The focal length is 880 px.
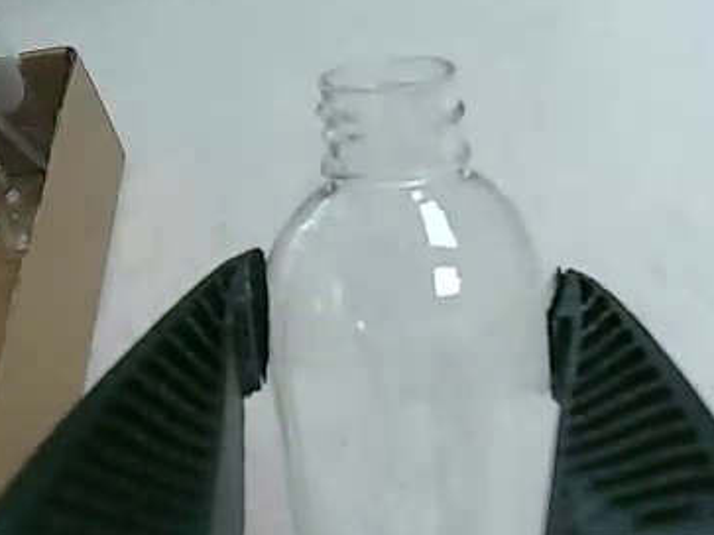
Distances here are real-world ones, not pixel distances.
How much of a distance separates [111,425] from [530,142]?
269 millimetres

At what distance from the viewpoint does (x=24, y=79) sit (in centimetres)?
29.6

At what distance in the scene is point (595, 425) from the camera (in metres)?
0.102

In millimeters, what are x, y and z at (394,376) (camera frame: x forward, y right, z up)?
(132, 6, -16)

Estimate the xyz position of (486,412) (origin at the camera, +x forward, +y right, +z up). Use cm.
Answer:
(13.4, 2.0, -2.2)

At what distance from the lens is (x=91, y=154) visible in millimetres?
328

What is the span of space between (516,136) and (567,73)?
4.5 cm

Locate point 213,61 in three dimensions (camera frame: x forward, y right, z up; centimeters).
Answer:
(41.9, -6.8, 9.8)

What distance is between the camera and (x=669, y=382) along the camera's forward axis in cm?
10.6

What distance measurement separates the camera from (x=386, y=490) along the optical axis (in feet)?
0.459

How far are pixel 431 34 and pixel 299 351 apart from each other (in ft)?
0.988

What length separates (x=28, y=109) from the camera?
29.4 cm

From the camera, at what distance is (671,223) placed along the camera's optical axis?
0.308 m

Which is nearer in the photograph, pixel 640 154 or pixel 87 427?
pixel 87 427

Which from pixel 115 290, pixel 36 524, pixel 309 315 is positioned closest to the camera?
pixel 36 524

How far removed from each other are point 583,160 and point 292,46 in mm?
160

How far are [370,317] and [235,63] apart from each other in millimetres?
309

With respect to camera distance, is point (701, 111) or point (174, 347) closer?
point (174, 347)

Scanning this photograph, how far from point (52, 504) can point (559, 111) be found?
299 mm

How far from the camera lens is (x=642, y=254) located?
301mm

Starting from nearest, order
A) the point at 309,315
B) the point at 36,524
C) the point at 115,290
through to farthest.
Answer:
the point at 36,524
the point at 309,315
the point at 115,290

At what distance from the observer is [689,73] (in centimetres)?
35.8
